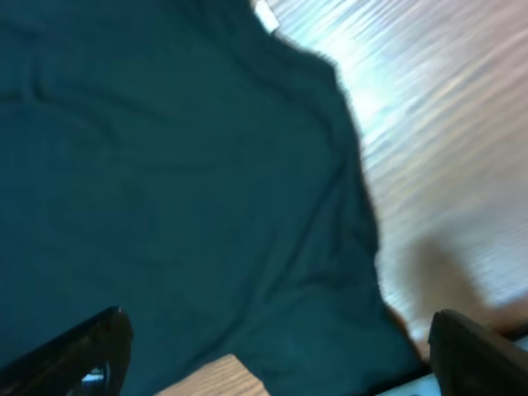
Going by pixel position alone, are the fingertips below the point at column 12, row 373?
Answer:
Nope
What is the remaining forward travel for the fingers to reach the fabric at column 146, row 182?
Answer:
26.5 centimeters
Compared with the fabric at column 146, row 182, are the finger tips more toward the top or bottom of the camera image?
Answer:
Bottom
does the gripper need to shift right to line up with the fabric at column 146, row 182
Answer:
Nope
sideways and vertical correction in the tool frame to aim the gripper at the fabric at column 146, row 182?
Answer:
13.8 centimeters to the left, 6.7 centimeters down
